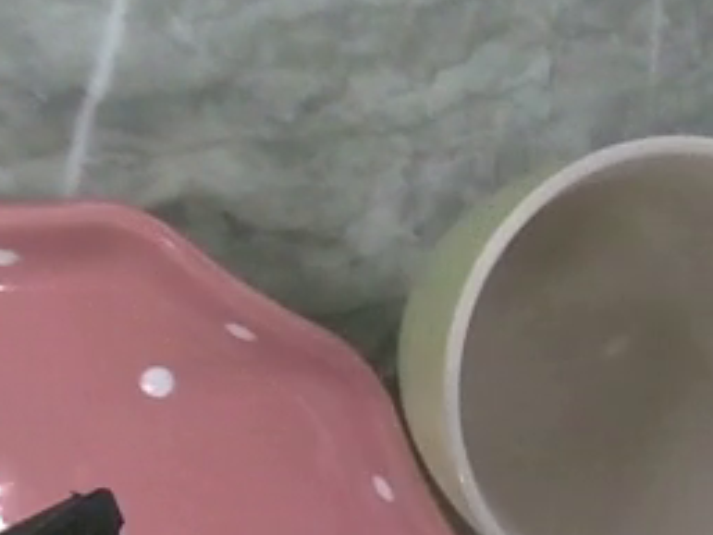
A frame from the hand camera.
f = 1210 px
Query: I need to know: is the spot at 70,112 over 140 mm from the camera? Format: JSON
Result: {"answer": true}
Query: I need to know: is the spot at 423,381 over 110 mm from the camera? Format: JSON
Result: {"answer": true}
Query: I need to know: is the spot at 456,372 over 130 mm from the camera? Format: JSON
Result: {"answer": true}
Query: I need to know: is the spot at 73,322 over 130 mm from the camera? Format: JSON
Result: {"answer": true}
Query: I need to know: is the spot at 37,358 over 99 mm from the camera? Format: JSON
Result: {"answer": true}
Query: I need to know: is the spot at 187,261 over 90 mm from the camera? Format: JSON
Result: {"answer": true}
